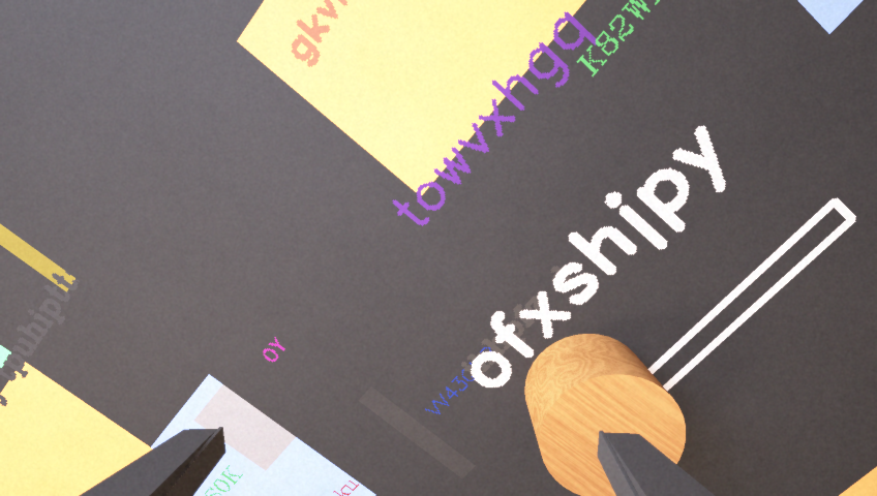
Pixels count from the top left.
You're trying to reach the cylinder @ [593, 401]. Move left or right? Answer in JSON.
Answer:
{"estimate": "right"}
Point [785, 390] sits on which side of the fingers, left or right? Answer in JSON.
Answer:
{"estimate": "right"}
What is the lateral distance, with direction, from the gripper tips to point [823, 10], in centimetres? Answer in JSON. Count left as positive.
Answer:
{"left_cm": -14.1}
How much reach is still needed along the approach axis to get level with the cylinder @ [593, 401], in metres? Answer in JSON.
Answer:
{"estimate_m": 0.048}
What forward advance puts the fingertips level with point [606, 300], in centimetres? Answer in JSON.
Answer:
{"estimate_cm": 8.2}
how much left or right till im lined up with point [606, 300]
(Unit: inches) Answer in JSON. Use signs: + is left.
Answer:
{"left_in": -2.9}
